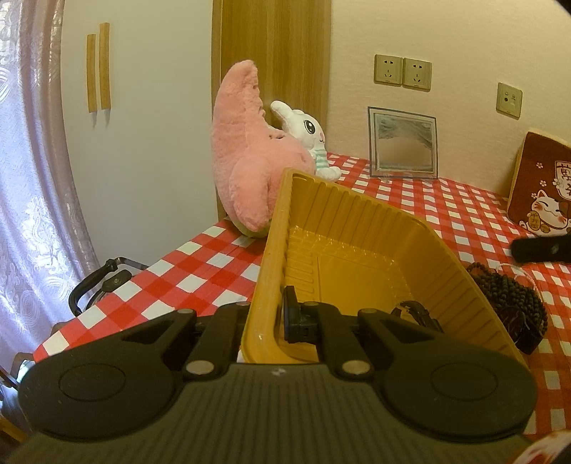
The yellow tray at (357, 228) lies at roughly 33 cm from the camera.
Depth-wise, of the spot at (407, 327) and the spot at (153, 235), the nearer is the spot at (407, 327).
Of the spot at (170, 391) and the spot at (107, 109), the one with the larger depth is the spot at (107, 109).
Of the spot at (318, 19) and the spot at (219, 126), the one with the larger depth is the spot at (318, 19).
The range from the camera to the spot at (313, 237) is 33 cm.
